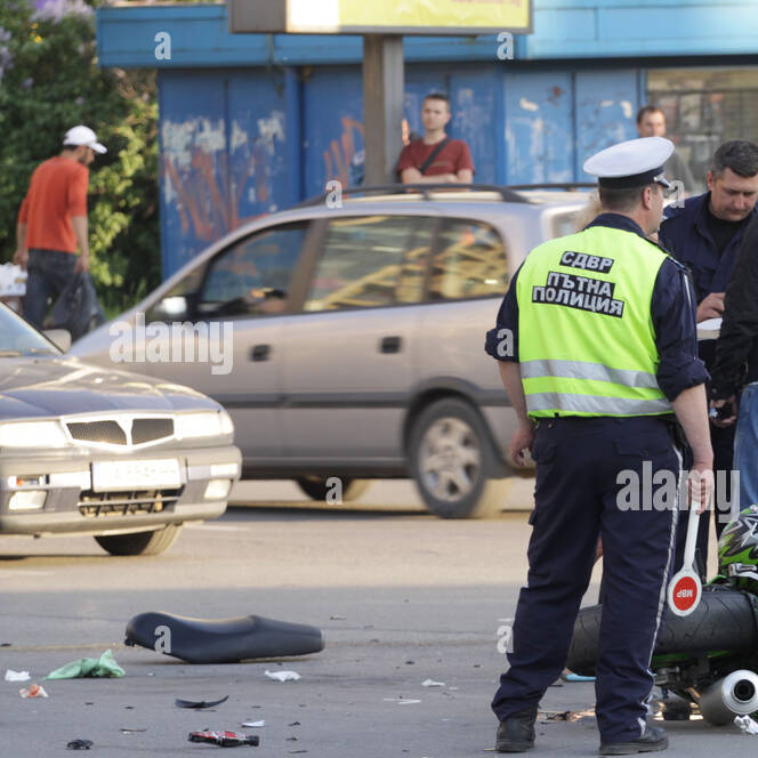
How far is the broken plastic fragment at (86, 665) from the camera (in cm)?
1782.8
